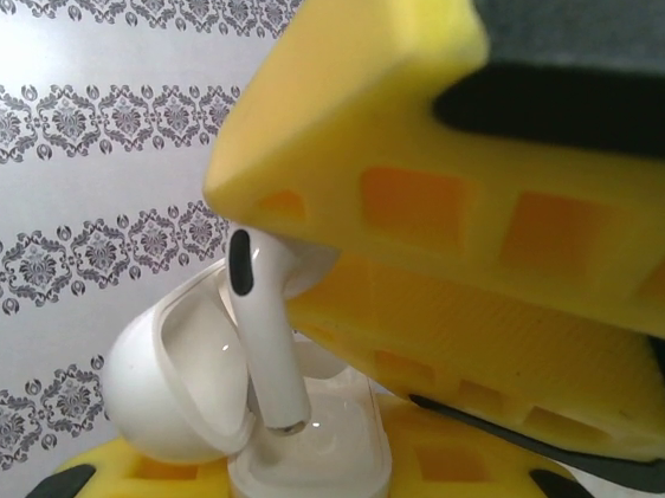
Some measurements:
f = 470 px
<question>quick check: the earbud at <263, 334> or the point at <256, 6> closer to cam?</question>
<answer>earbud at <263, 334></answer>
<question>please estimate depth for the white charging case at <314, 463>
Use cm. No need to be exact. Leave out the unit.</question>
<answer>6</answer>
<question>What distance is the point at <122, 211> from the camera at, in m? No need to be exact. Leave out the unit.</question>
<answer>0.48</answer>
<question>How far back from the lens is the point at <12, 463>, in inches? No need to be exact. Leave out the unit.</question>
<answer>16</answer>
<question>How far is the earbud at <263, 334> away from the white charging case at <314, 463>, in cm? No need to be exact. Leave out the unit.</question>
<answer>2</answer>
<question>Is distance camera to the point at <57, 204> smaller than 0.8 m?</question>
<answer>Yes.</answer>
